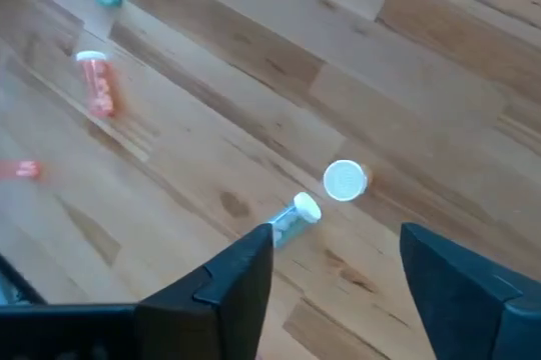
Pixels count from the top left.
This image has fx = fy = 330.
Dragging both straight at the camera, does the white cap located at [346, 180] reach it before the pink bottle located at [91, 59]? yes
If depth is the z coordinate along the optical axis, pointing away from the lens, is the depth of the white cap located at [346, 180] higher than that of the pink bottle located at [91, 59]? no
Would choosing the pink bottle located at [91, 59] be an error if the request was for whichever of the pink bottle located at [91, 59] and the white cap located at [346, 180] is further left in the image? no
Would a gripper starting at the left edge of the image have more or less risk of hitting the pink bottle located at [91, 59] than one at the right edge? more
